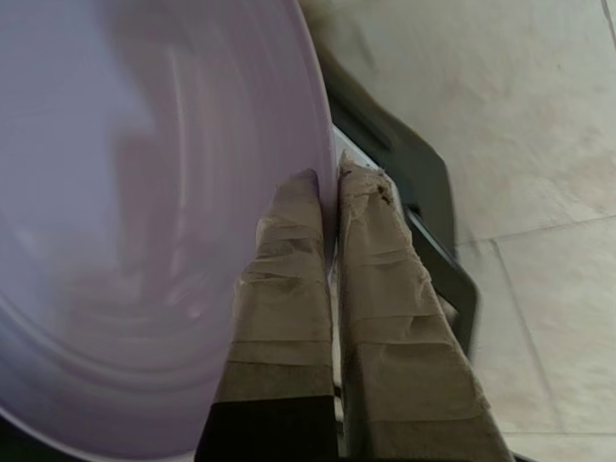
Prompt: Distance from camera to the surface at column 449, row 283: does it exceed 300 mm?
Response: Yep

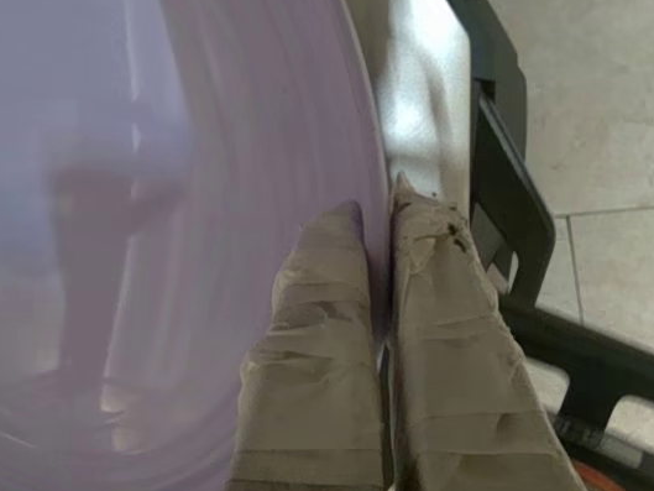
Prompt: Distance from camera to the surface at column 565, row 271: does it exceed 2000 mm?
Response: Nope

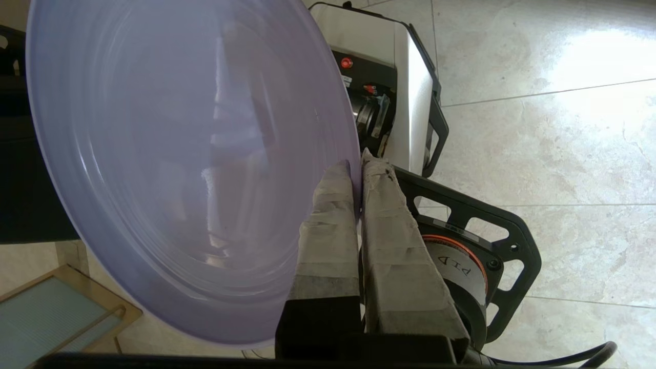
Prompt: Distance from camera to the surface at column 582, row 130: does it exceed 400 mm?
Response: Yep

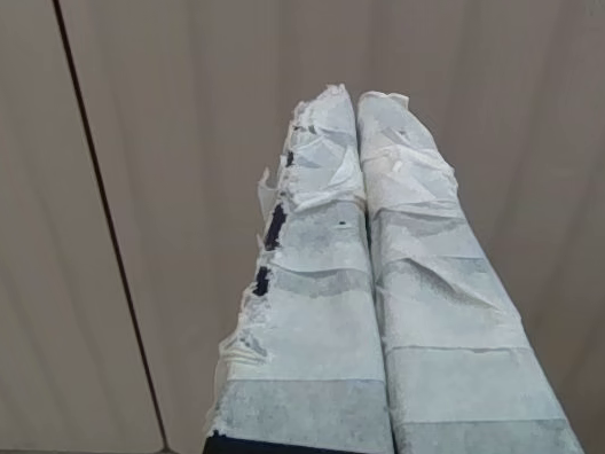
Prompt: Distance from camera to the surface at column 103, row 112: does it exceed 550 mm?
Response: Nope

